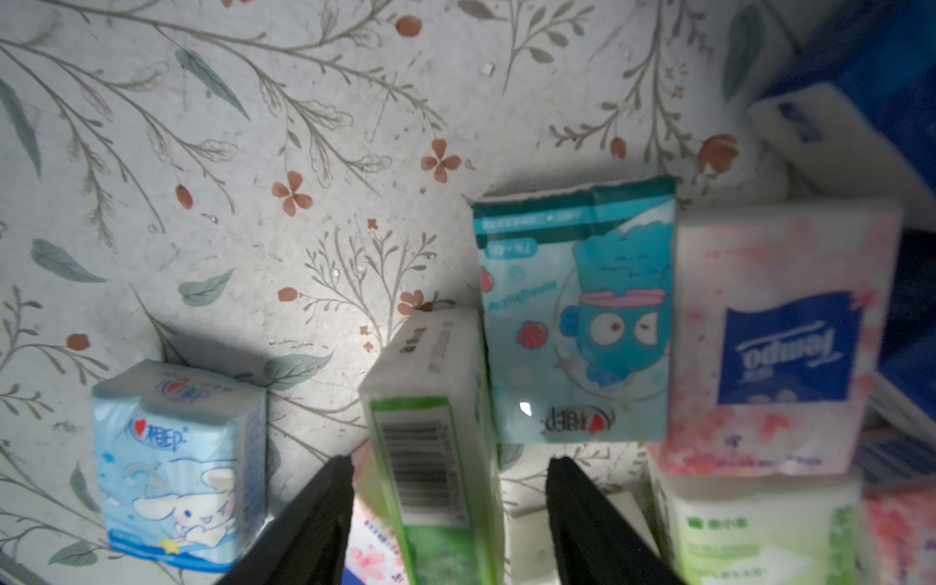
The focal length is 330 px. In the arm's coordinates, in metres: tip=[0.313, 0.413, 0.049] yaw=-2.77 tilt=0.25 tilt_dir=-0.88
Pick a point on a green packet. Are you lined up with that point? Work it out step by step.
Green packet: at (431, 405)
Spot straight below the gripper: (455, 473)
Gap right in the picture ≈ -0.005 m
Gap up in the picture ≈ 0.029 m
Picture right, in the arm's axes = (cos(yaw), sin(yaw)) = (cos(-2.77), sin(-2.77)) = (-0.932, -0.363)
Picture up, in the arm's axes = (-sin(yaw), cos(yaw)) = (0.363, -0.932)
Move = gap right * picture right + gap up * picture up = -0.005 * (-0.932, -0.363) + 0.029 * (0.363, -0.932) = (0.015, -0.025) m
Target = tip + move = (0.313, 0.413) + (0.015, -0.025) = (0.328, 0.388) m
Distance to move = sqrt(0.015^2 + (-0.025)^2) = 0.029 m
Lined up (within 0.02 m)? 0.029 >= 0.02, so no
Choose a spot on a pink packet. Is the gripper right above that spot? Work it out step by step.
Pink packet: at (780, 344)
Spot straight below the gripper: (455, 473)
Gap right in the picture ≈ 0.088 m
Gap up in the picture ≈ 0.036 m
Picture right, in the arm's axes = (cos(yaw), sin(yaw)) = (cos(-2.77), sin(-2.77)) = (-0.932, -0.363)
Picture up, in the arm's axes = (-sin(yaw), cos(yaw)) = (0.363, -0.932)
Move = gap right * picture right + gap up * picture up = 0.088 * (-0.932, -0.363) + 0.036 * (0.363, -0.932) = (-0.069, -0.065) m
Target = tip + move = (0.313, 0.413) + (-0.069, -0.065) = (0.244, 0.348) m
Distance to move = sqrt((-0.069)^2 + (-0.065)^2) = 0.095 m
Lined up (within 0.02 m)? 0.095 >= 0.02, so no
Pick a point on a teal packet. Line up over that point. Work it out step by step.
Teal packet: at (577, 314)
Spot straight below the gripper: (455, 473)
Gap right in the picture ≈ 0.034 m
Gap up in the picture ≈ 0.043 m
Picture right, in the arm's axes = (cos(yaw), sin(yaw)) = (cos(-2.77), sin(-2.77)) = (-0.932, -0.363)
Picture up, in the arm's axes = (-sin(yaw), cos(yaw)) = (0.363, -0.932)
Move = gap right * picture right + gap up * picture up = 0.034 * (-0.932, -0.363) + 0.043 * (0.363, -0.932) = (-0.016, -0.052) m
Target = tip + move = (0.313, 0.413) + (-0.016, -0.052) = (0.297, 0.361) m
Distance to move = sqrt((-0.016)^2 + (-0.052)^2) = 0.054 m
Lined up already (within 0.02 m)? 0.054 >= 0.02, so no
